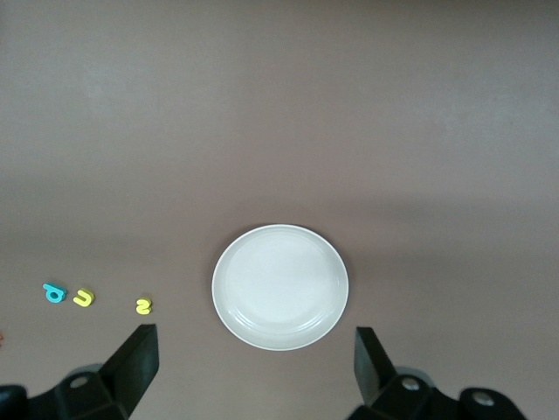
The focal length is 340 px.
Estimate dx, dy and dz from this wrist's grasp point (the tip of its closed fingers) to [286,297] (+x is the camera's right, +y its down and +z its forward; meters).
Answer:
(0.017, 0.071, 0.352)

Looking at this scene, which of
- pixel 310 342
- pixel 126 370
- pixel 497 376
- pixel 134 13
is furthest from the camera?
pixel 497 376

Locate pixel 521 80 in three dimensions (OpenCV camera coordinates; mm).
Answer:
(327, -179, 456)

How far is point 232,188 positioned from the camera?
1.582 ft

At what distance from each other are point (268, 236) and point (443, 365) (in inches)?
14.13

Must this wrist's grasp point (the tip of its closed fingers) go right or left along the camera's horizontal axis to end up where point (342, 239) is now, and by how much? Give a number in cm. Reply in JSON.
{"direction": "right", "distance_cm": 10.1}

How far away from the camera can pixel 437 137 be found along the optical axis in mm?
471

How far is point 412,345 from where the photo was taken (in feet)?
1.768

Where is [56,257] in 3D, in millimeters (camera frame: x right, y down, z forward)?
(-337, 69, 501)

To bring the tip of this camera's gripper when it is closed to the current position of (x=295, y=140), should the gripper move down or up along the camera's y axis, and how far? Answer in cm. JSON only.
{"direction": "up", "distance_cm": 15.8}

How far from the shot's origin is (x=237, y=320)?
0.514 meters

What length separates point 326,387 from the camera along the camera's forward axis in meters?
0.555

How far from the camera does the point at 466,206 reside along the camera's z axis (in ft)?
1.614

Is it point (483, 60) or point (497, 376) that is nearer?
point (483, 60)

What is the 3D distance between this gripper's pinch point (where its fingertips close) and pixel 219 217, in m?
0.340

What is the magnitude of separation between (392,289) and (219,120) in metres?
0.357

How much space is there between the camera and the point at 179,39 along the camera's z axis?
17.28 inches

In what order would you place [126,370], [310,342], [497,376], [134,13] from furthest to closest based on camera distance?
1. [497,376]
2. [310,342]
3. [134,13]
4. [126,370]

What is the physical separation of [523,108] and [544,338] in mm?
364

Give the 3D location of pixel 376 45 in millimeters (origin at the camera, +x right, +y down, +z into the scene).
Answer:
(125, -220, 444)

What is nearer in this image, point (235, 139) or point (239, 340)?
point (235, 139)

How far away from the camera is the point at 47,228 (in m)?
0.491

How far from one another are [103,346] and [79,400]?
0.517m

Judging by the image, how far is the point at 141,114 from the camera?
0.458 meters

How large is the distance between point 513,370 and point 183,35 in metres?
0.715

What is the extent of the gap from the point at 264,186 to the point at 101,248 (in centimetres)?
25.9

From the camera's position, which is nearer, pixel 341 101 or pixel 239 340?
pixel 341 101
